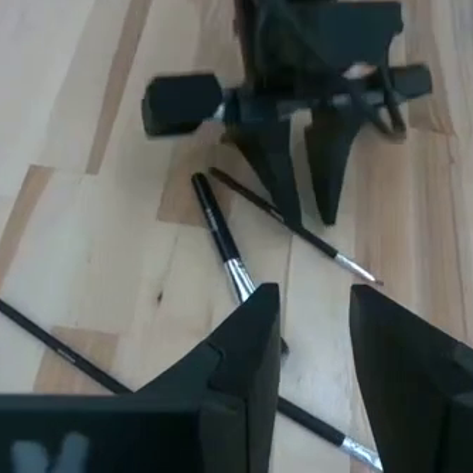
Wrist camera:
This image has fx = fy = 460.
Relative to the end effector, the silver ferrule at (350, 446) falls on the right.
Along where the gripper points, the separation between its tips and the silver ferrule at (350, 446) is 9.5 cm.
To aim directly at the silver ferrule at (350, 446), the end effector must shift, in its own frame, down.
